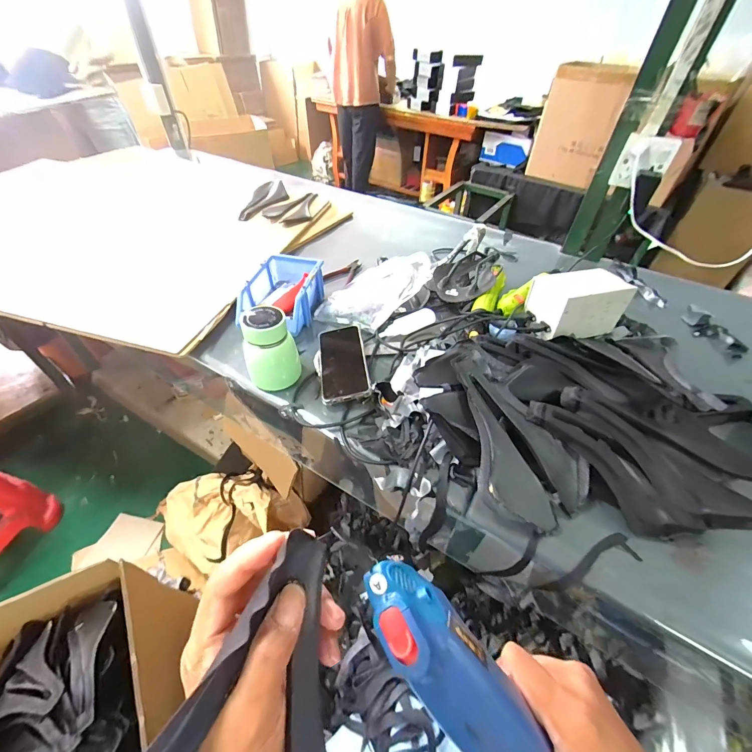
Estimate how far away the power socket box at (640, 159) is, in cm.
65.8
